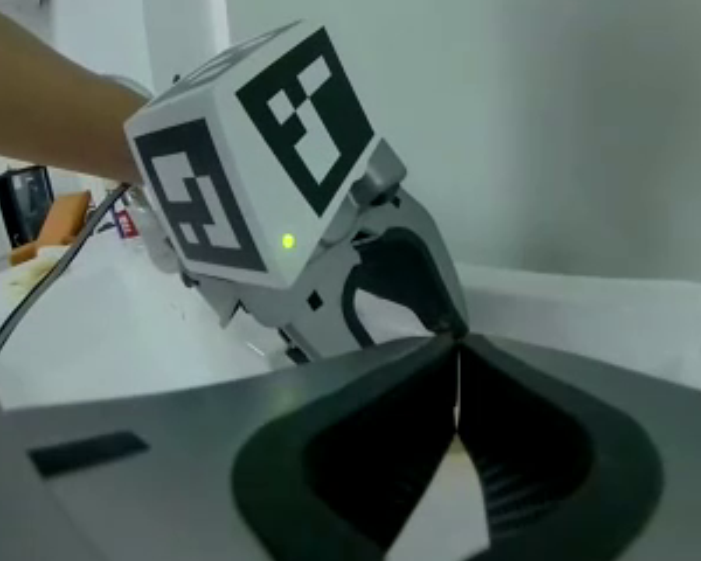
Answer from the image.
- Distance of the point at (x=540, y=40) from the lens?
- 262 mm
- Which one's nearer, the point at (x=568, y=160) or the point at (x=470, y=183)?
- the point at (x=568, y=160)
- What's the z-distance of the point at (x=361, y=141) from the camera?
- 134 mm
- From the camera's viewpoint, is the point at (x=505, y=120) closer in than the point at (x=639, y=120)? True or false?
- false
